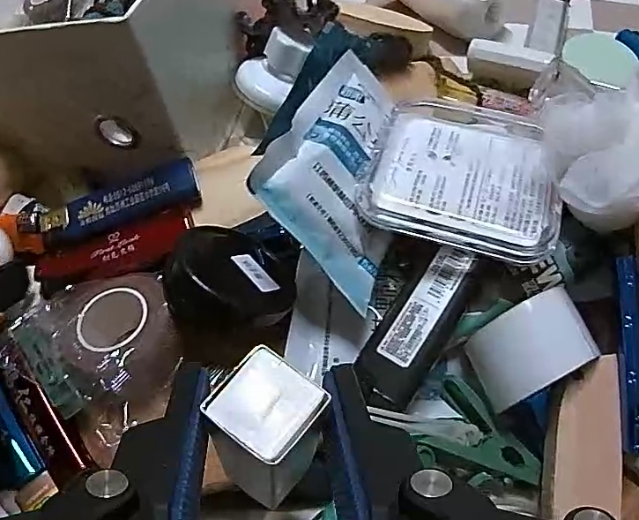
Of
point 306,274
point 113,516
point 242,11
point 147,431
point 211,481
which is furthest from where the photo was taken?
point 242,11

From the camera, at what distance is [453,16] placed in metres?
0.286

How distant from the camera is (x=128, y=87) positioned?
21.5cm

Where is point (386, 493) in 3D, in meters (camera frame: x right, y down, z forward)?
(0.011, 0.037, 0.080)

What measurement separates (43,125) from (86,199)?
5.2cm

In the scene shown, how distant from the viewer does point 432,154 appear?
0.204 metres

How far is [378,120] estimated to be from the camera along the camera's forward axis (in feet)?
0.711

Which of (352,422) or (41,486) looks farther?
(41,486)

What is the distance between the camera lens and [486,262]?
0.188 m

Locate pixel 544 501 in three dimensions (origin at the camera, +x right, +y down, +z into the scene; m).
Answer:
(0.076, 0.079, 0.157)

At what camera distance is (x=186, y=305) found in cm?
18.5

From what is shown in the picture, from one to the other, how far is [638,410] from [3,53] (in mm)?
292

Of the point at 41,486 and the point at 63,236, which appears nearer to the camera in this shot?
the point at 41,486

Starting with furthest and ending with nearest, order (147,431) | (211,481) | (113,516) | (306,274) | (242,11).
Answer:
(242,11) > (306,274) > (211,481) > (147,431) > (113,516)

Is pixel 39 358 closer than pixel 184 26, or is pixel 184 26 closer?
pixel 39 358

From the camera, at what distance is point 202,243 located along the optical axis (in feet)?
0.639

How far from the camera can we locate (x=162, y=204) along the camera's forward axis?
0.772ft

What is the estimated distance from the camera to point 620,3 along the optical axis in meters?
0.304

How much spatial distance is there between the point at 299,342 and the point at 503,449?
0.084m

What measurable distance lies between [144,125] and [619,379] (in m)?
0.222

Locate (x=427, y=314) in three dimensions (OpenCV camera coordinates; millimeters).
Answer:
(37, 19, 182)

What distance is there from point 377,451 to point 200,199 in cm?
17.2

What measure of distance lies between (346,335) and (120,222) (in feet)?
0.374
